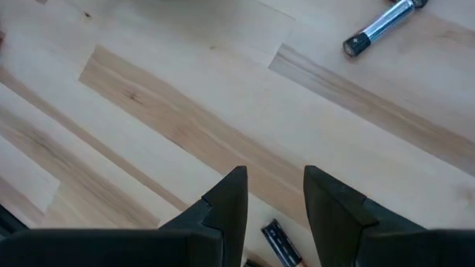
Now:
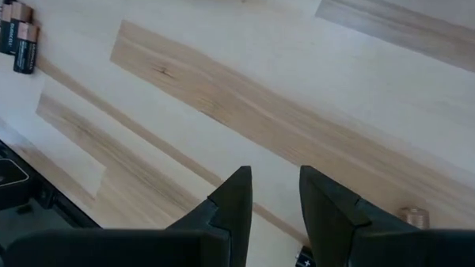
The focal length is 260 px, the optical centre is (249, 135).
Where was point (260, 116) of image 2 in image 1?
[217, 145]
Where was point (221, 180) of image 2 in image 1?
[178, 198]
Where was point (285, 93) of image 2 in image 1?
[240, 128]
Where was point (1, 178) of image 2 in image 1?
out of view
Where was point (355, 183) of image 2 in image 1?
[292, 206]
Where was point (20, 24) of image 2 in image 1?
out of view
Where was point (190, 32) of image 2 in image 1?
[161, 65]
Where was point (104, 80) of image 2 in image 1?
[70, 97]
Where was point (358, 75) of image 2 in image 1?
[298, 119]
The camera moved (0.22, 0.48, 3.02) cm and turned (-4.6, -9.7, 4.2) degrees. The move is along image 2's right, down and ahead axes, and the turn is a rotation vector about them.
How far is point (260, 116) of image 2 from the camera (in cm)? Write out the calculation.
Match in image 1: (217, 145)
Lens distortion: small
With the camera's turn undone = (217, 145) rotated by (4.6, 9.7, -4.2) degrees = (261, 125)
Disparity in y = 125 - 116 = 9 px, too small to triangulate
Estimated depth ≈ 17.8 cm
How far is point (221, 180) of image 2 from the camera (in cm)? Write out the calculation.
Match in image 1: (178, 198)
Lens distortion: small
With the camera's turn undone = (178, 198) rotated by (4.6, 9.7, -4.2) degrees = (228, 178)
Disparity in x = 228 - 221 = 7 px, too small to triangulate
Estimated depth ≈ 19.2 cm
